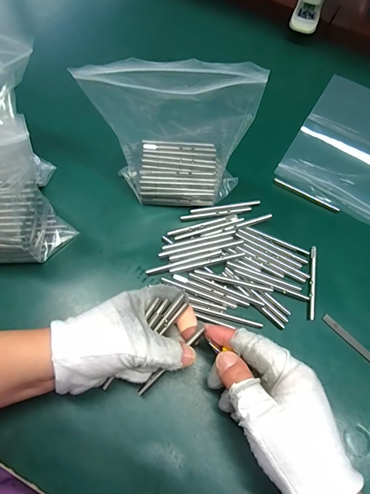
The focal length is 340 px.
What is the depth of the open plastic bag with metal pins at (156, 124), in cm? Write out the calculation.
Opposite edges: (68, 71), (270, 72)
True size: about 18.8 cm
Size in pixels = sqrt((270 - 68)^2 + (72 - 71)^2) = 202 px
Distance from the camera = focal length * true size / size in pixels = 340 * 18.8 / 202 = 31.6 cm
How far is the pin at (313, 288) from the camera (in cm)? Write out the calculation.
Opposite edges: (313, 245), (311, 321)
True size: about 7.6 cm
Size in pixels = sqrt((313 - 311)^2 + (321 - 245)^2) = 76 px
Distance from the camera = focal length * true size / size in pixels = 340 * 7.6 / 76 = 34.0 cm
